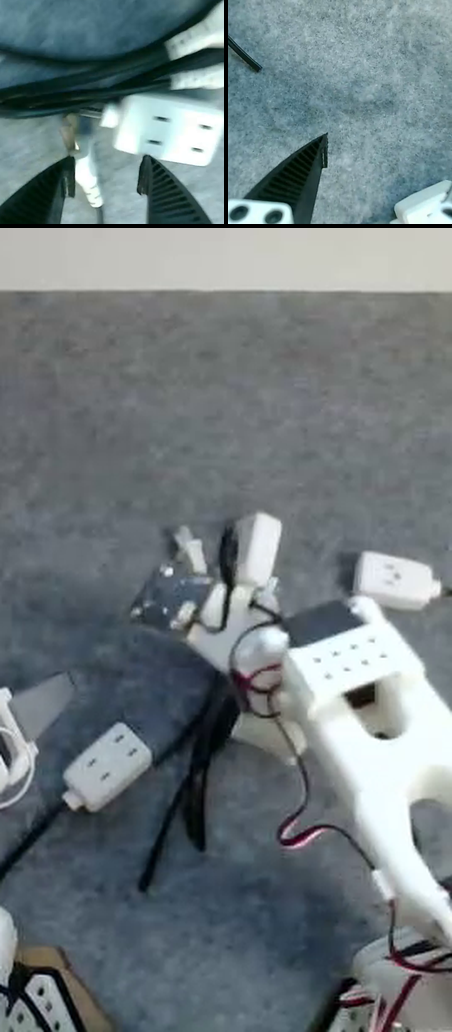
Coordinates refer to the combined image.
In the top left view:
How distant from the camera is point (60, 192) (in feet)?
0.352

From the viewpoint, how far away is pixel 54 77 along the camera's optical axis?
0.129 meters

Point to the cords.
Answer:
(50, 89)

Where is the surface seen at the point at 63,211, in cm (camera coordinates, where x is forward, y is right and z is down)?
(15.3, -3.0, 6.1)

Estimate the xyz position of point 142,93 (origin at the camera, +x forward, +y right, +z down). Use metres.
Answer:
(0.127, 0.015, -0.009)

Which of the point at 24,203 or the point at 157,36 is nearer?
the point at 24,203

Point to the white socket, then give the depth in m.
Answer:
(164,129), 0.124 m

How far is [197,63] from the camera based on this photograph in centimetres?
12.9

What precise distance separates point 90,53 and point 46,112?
37 millimetres

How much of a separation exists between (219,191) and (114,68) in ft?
0.346

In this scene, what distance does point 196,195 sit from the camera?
0.163 metres

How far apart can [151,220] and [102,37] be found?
3.43 inches

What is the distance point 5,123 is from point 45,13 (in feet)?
0.197

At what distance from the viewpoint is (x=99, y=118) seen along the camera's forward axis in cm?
13.7

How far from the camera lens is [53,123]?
0.136 meters

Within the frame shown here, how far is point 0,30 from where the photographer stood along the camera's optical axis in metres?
0.120

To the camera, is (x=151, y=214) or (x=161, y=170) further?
(x=161, y=170)

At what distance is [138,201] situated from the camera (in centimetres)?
15.8

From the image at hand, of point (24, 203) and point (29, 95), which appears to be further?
point (29, 95)
